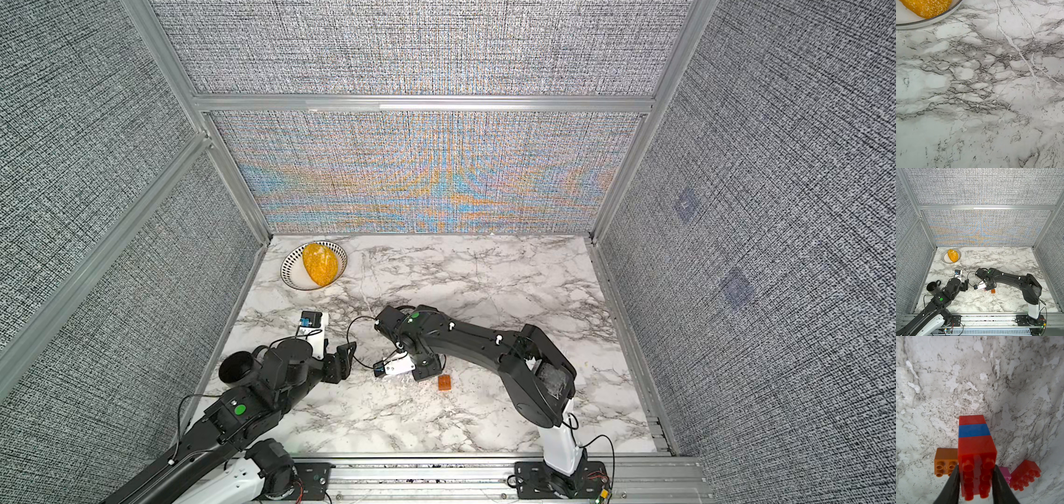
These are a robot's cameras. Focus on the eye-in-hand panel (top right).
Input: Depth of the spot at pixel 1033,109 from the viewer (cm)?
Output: Somewhere near 27.9 cm.
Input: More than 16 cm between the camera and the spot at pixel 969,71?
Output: Yes.
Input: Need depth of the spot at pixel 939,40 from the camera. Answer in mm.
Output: The depth is 368 mm.
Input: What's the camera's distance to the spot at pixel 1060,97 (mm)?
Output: About 279 mm from the camera.
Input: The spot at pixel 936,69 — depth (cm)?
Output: Roughly 34.1 cm from the viewpoint.
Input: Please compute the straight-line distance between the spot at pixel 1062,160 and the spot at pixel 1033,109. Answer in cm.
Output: Approximately 8.0 cm.
